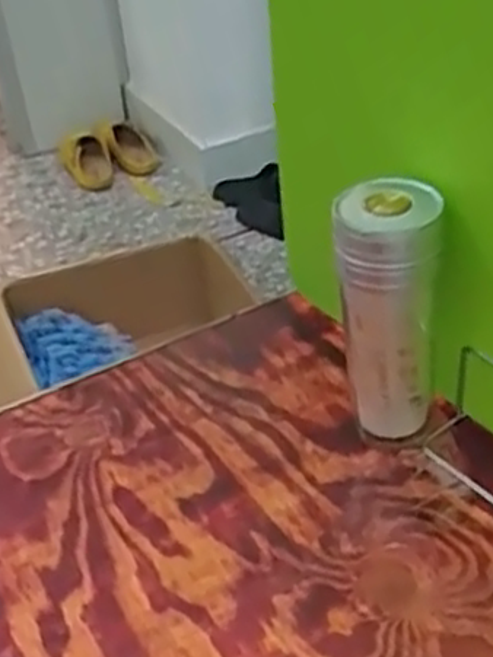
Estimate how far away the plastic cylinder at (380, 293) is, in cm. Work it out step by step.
Endpoints: (387, 177), (387, 439)
Real span ≈ 18.1 cm
Span in the image = 439 - 177 = 262 px
Focal length ≈ 920 px
Depth = focal length × real span / span in the image = 920 × 18.1 / 262 = 63.6 cm
